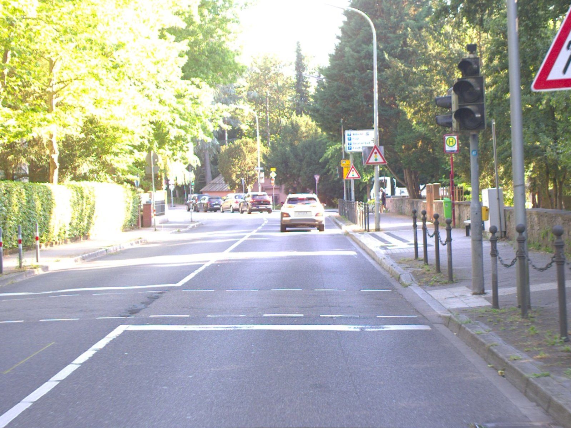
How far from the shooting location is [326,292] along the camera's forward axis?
19.3 m

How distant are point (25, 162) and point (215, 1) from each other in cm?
1806

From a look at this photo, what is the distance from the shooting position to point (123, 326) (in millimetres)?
14479

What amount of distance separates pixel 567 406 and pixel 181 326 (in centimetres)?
690

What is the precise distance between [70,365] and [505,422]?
444 centimetres

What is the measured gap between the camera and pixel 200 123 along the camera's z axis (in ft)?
213

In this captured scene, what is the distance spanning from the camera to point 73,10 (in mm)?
39015

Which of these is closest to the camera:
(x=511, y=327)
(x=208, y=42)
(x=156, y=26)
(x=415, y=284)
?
(x=511, y=327)

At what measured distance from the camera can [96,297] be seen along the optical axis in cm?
1918

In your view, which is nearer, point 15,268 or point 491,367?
point 491,367

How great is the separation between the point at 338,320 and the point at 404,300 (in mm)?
3173

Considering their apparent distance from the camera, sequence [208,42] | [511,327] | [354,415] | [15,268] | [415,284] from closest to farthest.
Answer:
[354,415] → [511,327] → [415,284] → [15,268] → [208,42]

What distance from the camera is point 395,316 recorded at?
1557 cm

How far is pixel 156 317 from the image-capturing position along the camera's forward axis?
610 inches

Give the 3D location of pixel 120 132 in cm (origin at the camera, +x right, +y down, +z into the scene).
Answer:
(-748, -366, 5538)

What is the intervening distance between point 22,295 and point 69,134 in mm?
25015

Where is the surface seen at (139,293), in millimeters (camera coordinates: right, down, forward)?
(-2351, 1270, 19703)

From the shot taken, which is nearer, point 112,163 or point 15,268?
point 15,268

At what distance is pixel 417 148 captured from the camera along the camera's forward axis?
6754 centimetres

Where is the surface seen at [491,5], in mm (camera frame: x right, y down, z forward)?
(4237, -4258, 25119)

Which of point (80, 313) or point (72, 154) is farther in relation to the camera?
point (72, 154)

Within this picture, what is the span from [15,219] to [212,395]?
2340cm

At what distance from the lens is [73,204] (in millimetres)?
39314
